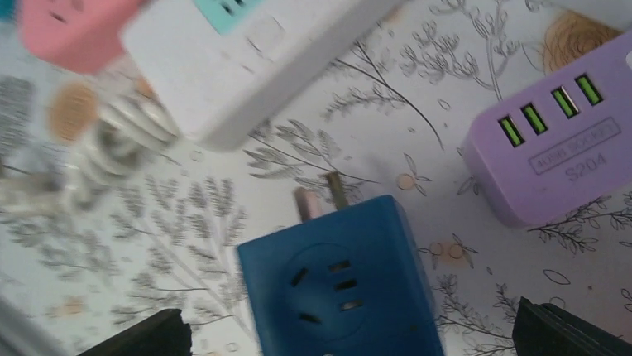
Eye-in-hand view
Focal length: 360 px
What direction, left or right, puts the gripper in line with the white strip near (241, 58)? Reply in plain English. Left!
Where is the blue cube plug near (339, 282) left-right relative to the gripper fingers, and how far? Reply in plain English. It comes to 0.7 centimeters left.
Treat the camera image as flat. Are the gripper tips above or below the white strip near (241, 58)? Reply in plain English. In the camera image, the gripper tips are below the white strip near (241, 58).
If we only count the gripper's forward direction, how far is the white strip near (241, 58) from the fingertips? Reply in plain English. 10.4 centimeters.
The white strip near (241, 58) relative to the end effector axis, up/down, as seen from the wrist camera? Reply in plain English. Approximately 6.1 centimeters up.
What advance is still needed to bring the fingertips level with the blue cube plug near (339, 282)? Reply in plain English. Close to 2.1 centimeters.
